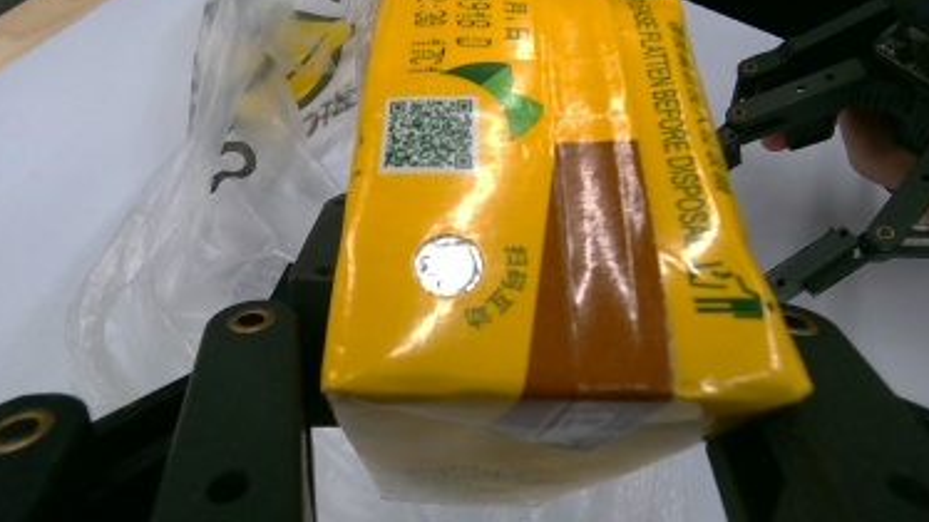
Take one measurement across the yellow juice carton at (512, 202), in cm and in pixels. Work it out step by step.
True span ≈ 5.3 cm
Endpoints: (339, 262), (713, 135)
Span in pixels = √((713 − 339)² + (262 − 135)²) = 395 px
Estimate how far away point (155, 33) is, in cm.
31.0
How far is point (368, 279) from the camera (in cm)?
6.3
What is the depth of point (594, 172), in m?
0.07
